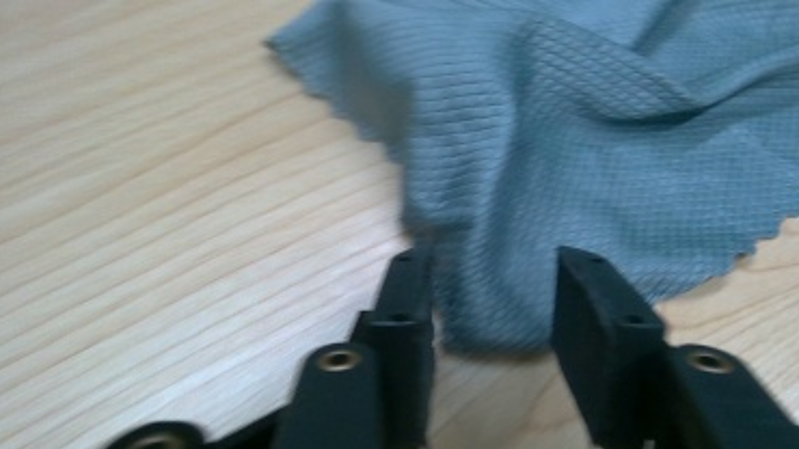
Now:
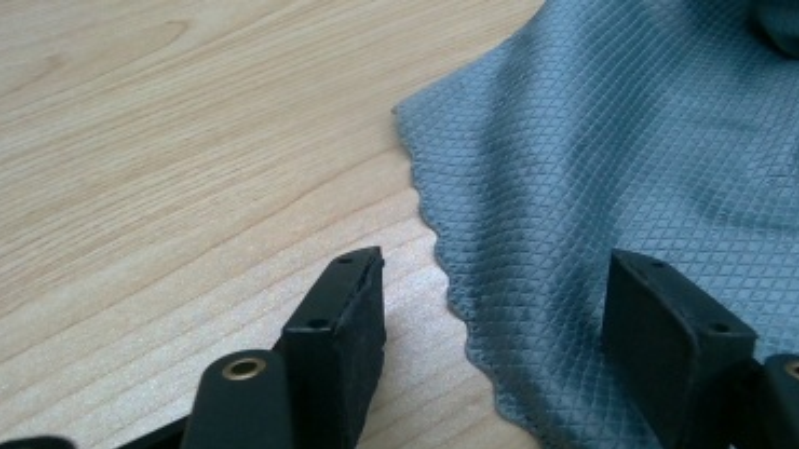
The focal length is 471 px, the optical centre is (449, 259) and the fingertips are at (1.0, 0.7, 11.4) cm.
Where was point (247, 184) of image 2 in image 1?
[160, 126]
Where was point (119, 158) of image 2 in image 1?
[40, 106]
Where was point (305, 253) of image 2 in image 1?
[213, 182]
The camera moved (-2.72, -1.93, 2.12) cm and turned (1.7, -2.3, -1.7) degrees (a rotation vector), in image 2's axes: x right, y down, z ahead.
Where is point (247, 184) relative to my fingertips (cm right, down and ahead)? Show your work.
In image 1: (160, 126)
Lens distortion: small
Corrected for the turn = (160, 126) rotated by (-1.7, 2.3, 1.7) degrees = (191, 136)
Shift in x = 191 - 247 = -56 px
Pixels from centre = 191 - 449 = -258 px
Depth = (focal length · move right - pixels from centre · move ahead) / shift = (471 · (-2.72) - (-258) · 2.12) / (-56) = (-1281.12 - (-546.96)) / (-56) = -734.16 / (-56) = 13.1 cm
Right of the camera = (x - centre x) · depth / focal length = (247 - 449) · 13.1 / 471 = -5.6 cm
Down from the camera = (y - centre y) · depth / focal length = (184 - 259) · 13.1 / 471 = -2.1 cm
From the fingertips = (right, down, depth) - fingertips = (-5.6, -2.1, 13.1) - (1.0, 0.7, 11.4) = (-6.6, -2.8, 1.7) cm
Between the fingers? no
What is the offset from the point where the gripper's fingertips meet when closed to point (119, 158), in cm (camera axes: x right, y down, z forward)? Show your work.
In image 1: (40, 106)
Lens distortion: small
Corrected for the turn = (40, 106) rotated by (-1.7, 2.3, 1.7) degrees = (80, 115)
Shift in y = 115 - 158 = -43 px
Pixels from centre = 115 - 259 = -144 px
Depth = (focal length · move down - pixels from centre · move ahead) / shift = (471 · (-1.93) - (-144) · 2.12) / (-43) = (-909.03 - (-305.28)) / (-43) = -603.75 / (-43) = 14.0 cm
Right of the camera = (x - centre x) · depth / focal length = (119 - 449) · 14.0 / 471 = -9.8 cm
Down from the camera = (y - centre y) · depth / focal length = (158 - 259) · 14.0 / 471 = -3.0 cm
From the fingertips = (right, down, depth) - fingertips = (-9.8, -3.0, 14.0) - (1.0, 0.7, 11.4) = (-10.8, -3.7, 2.6) cm
Between the fingers? no
